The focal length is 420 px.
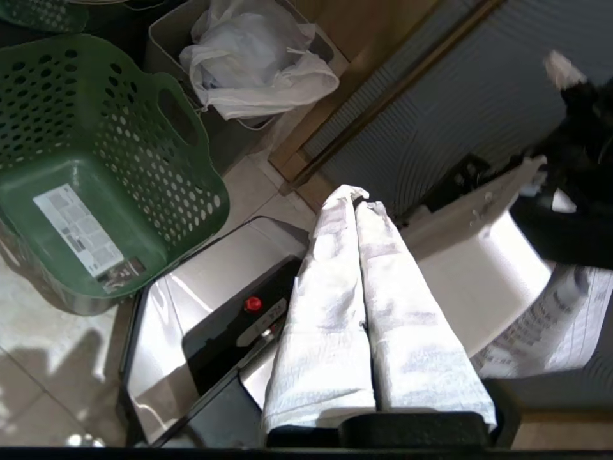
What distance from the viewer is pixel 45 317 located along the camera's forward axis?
2.497ft

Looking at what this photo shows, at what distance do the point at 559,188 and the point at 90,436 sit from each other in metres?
0.83

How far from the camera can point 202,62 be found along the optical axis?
719 mm

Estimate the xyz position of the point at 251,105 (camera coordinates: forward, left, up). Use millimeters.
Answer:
(755, 99, 224)

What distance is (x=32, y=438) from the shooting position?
2.311ft

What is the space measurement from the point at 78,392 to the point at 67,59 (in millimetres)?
571

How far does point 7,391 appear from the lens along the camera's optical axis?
2.306 ft

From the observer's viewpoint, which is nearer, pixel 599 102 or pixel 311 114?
pixel 599 102

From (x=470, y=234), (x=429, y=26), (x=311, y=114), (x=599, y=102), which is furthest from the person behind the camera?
(x=311, y=114)

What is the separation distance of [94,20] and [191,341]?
51.3 centimetres

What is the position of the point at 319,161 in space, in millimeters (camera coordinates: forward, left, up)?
(1015, -29, 165)

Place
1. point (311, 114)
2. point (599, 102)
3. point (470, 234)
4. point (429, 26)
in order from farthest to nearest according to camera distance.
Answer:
1. point (311, 114)
2. point (429, 26)
3. point (599, 102)
4. point (470, 234)

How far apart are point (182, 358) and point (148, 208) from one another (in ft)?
1.18

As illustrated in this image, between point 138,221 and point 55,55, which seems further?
point 138,221

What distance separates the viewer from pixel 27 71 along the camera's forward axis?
63.3 cm

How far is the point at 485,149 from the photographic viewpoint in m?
0.76

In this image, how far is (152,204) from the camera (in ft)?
2.78

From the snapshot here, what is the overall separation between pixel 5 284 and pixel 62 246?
11.2 cm

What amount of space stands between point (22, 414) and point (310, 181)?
761 millimetres

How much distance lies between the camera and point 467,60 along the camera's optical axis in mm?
700

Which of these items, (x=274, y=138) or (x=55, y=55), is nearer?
(x=55, y=55)

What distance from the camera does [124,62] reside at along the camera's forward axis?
67.7 cm

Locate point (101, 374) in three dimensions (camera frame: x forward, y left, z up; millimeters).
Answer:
(781, 384, -271)
